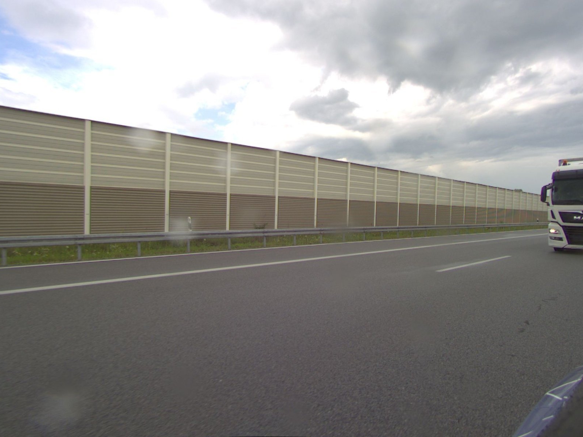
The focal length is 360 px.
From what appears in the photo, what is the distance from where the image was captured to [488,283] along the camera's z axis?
27.0 feet

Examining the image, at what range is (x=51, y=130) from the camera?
1543 centimetres

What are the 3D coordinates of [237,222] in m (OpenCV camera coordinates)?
(-3.40, 0.26, 22.50)

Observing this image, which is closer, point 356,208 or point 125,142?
point 125,142

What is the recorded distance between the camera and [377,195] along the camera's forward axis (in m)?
33.2

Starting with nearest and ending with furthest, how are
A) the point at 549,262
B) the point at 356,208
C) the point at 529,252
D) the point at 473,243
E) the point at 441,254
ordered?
the point at 549,262 → the point at 441,254 → the point at 529,252 → the point at 473,243 → the point at 356,208

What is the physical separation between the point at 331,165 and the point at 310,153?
2.65 m

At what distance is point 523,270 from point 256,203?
15913 millimetres

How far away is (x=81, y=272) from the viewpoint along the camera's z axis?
881 cm

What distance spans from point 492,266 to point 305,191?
55.6 ft

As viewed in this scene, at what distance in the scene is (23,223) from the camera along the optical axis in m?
14.7

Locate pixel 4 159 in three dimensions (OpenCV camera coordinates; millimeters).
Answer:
(-11956, -2360, 14304)

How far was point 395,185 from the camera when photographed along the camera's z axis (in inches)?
1398

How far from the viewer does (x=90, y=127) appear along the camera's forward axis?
54.1ft

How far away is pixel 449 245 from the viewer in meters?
18.0

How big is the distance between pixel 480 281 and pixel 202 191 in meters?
15.7

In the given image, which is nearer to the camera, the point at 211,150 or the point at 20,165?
the point at 20,165

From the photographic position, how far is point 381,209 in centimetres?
3364

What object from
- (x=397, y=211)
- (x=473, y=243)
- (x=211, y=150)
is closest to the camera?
(x=473, y=243)

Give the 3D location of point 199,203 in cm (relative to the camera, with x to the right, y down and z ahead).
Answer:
(-530, -82, 2057)

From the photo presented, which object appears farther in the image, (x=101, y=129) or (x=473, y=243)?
(x=473, y=243)

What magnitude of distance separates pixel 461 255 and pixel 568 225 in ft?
18.2

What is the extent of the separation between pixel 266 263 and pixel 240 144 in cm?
1349
